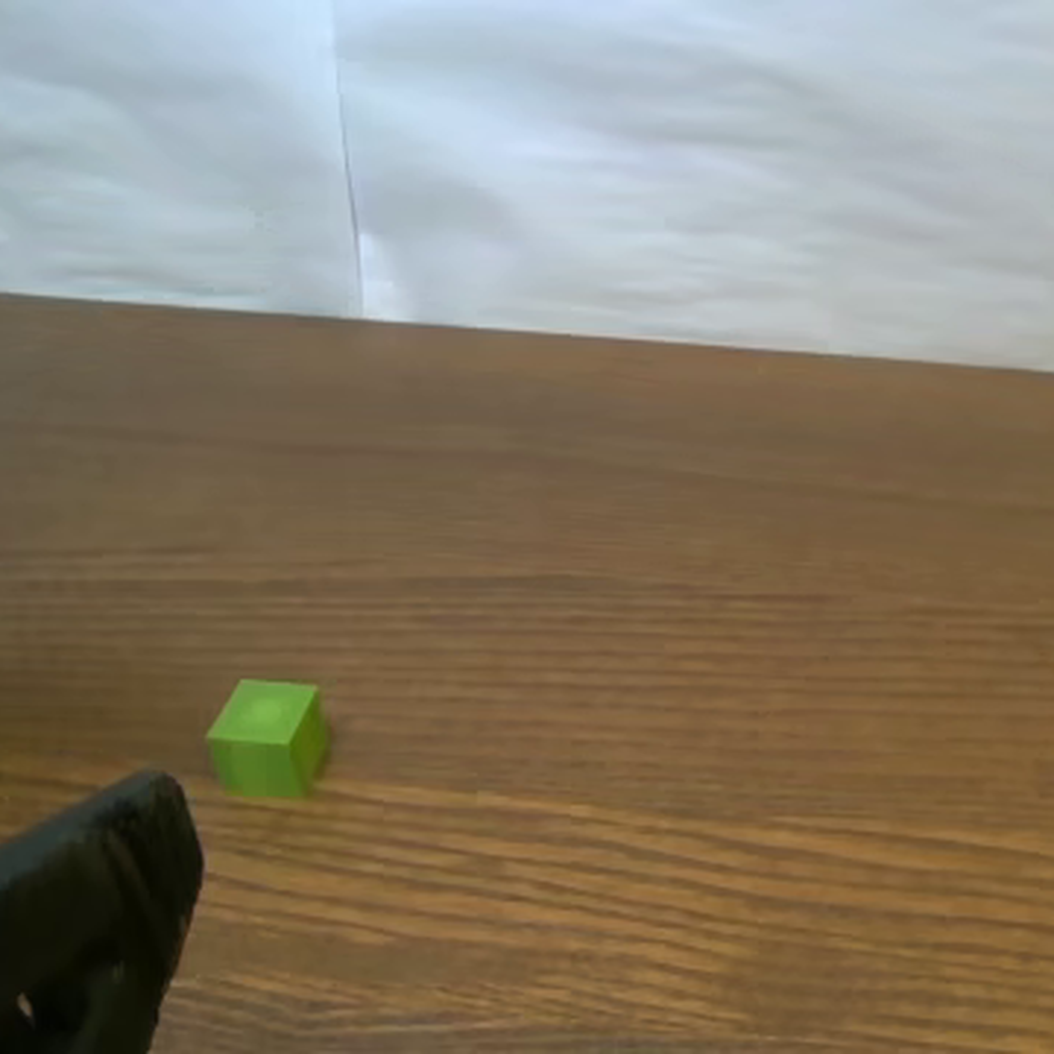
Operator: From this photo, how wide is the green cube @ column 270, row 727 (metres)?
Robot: 0.035
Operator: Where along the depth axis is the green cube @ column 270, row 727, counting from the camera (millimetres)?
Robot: 305
